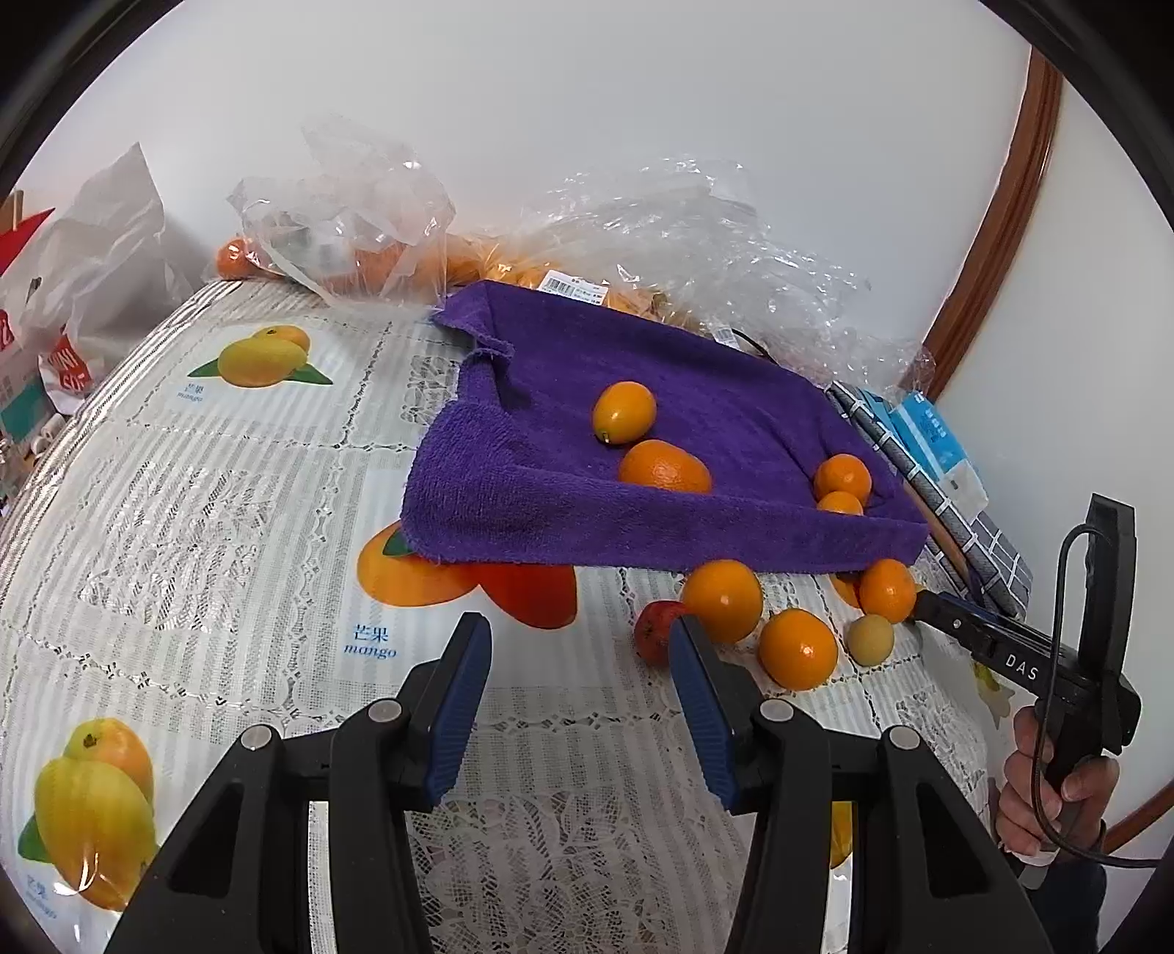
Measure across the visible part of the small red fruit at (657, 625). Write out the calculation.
Real span ≈ 2.4 cm
Edges: (645, 663), (666, 600)
Span in pixels = √((666 - 645)² + (663 - 600)²) = 66 px
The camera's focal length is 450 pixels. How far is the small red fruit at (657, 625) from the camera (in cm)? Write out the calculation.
Distance = focal length × real span / span in pixels = 450 × 2.4 / 66 = 16.4 cm
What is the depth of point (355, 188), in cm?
18.6
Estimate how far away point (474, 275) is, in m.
0.36
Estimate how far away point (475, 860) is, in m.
0.09
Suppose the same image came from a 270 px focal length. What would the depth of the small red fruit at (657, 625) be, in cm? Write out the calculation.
Distance = focal length × real span / span in pixels = 270 × 2.4 / 66 = 9.8 cm
